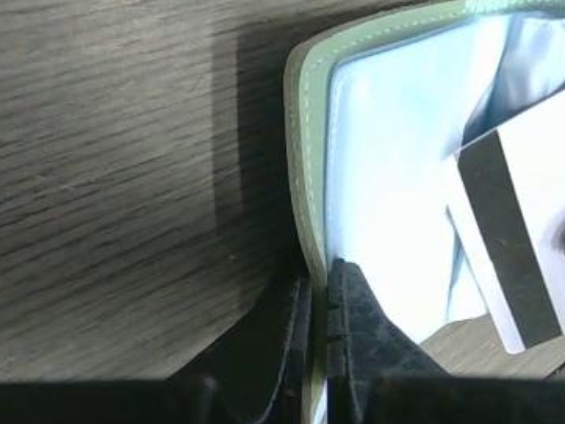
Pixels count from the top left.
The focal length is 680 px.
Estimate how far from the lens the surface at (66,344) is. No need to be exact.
12 centimetres

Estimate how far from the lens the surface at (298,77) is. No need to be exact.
12 centimetres

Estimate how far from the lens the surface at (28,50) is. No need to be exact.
9 centimetres

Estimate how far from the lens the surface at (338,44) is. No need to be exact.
13 centimetres

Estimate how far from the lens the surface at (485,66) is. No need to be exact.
16 centimetres

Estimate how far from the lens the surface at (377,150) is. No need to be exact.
14 centimetres

